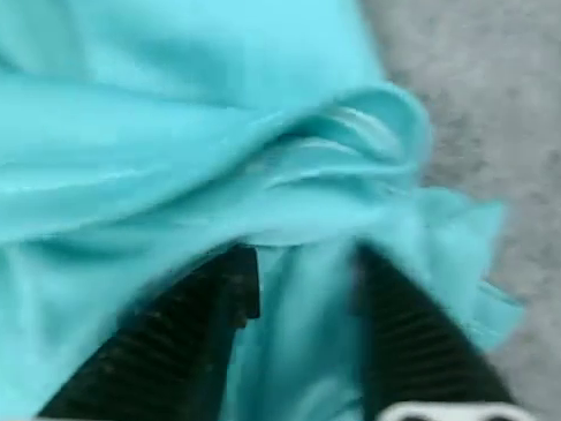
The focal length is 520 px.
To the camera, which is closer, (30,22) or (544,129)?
(30,22)

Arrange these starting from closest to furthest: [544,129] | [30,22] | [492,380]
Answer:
[492,380]
[30,22]
[544,129]

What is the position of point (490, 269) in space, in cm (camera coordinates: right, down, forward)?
(6.4, 1.8, 16.0)

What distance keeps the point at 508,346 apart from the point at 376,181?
0.086 m

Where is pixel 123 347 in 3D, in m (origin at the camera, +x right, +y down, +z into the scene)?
(-0.028, 0.025, 0.097)

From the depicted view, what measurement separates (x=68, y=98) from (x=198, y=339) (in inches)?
2.34

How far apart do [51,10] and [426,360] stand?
0.340 feet

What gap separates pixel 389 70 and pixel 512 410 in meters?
0.084

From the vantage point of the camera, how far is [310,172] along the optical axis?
0.414 ft

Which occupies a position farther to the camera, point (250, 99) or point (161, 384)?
point (250, 99)

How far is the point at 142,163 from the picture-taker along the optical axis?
12.0cm

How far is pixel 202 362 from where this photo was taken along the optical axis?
0.315ft

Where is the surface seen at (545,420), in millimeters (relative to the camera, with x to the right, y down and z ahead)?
(96, 76, 190)

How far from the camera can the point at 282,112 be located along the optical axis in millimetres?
121

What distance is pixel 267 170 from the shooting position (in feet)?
0.417

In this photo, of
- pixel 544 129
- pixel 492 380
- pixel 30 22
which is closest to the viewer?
pixel 492 380

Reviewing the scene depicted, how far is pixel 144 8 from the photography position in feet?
0.369

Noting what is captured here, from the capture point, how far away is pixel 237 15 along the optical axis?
0.114 m

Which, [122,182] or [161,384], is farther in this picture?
[122,182]

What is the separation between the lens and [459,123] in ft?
0.458

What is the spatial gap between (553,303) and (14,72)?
0.546 ft

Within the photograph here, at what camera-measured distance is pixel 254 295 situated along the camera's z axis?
0.126 metres

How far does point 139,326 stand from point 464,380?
2.35 inches
